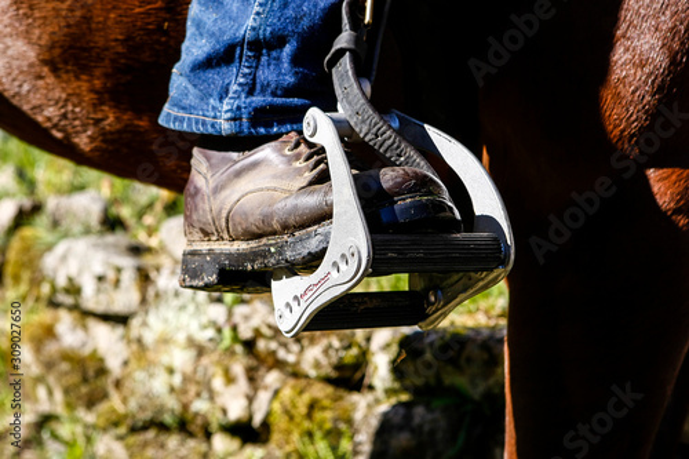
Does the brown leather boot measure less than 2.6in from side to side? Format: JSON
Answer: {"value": false}
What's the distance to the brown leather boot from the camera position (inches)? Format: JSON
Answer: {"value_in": 40.1}
